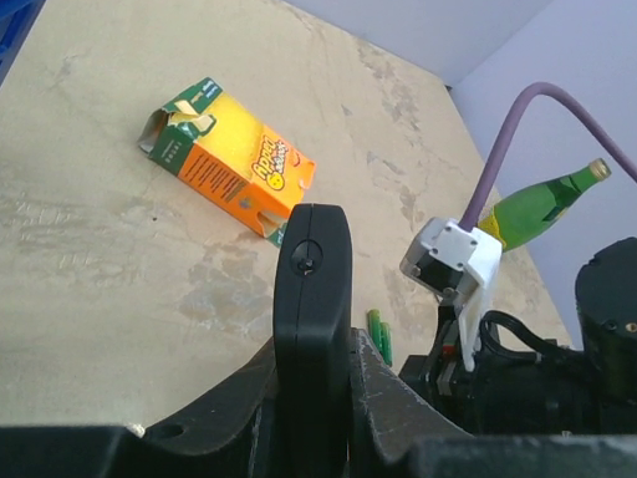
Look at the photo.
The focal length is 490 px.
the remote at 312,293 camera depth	8.4 centimeters.
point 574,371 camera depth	23.5 centimeters.
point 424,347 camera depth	48.5 centimeters.
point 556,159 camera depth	79.2 centimeters.
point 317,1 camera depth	69.0 centimeters.
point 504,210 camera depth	64.5 centimeters.
